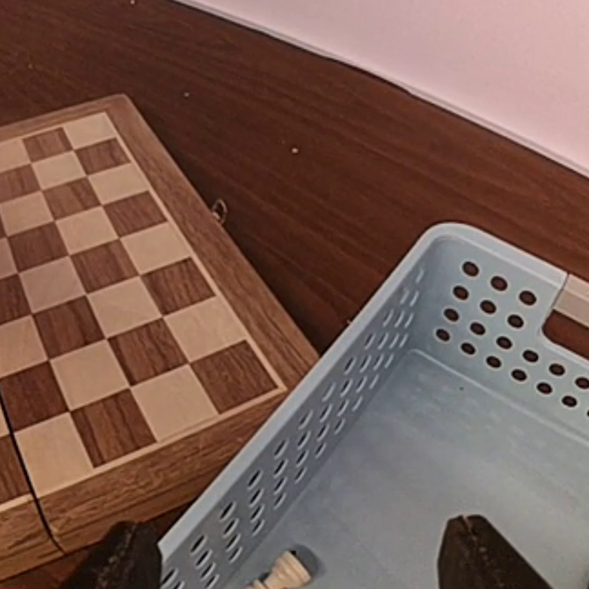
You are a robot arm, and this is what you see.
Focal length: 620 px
(1) Figure out the distance from the fingertips to the light-blue basket at column 440, row 409. Answer in cm. No need to be exact. Reply in plain English.
Solution: Straight-line range from the fingertips to the light-blue basket at column 440, row 409: 21 centimetres.
(2) find the forward offset of the board at column 82, row 346 from the fingertips along the gripper's axis
Answer in cm. No need to be exact. Reply in plain English.
Solution: The approach depth from the fingertips to the board at column 82, row 346 is about 17 centimetres.
(3) Which side of the fingers is the board at column 82, row 346 on, and how far over, in cm? No need to be exact. Reply in plain English.
Solution: The left/right displacement of the board at column 82, row 346 relative to the tool tip is 10 centimetres left.
